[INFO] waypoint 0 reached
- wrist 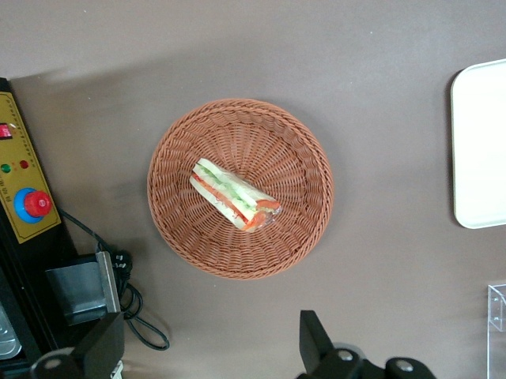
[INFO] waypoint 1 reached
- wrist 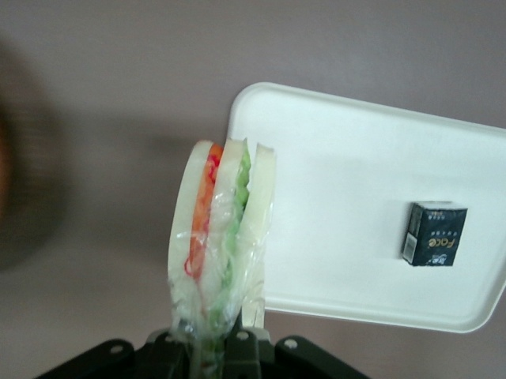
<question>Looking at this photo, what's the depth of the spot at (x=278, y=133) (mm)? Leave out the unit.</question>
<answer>330</answer>
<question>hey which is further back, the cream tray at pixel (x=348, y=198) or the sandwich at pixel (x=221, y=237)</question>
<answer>cream tray</answer>
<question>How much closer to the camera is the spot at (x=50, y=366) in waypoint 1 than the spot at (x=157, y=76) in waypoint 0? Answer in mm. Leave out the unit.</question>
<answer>89</answer>
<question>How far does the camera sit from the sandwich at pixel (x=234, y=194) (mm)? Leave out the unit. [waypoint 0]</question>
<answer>428</answer>
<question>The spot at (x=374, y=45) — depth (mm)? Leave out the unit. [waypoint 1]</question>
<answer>311</answer>
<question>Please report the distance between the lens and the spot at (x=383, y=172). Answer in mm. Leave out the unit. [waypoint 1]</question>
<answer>348</answer>
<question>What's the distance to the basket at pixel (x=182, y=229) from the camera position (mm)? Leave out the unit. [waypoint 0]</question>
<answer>523</answer>
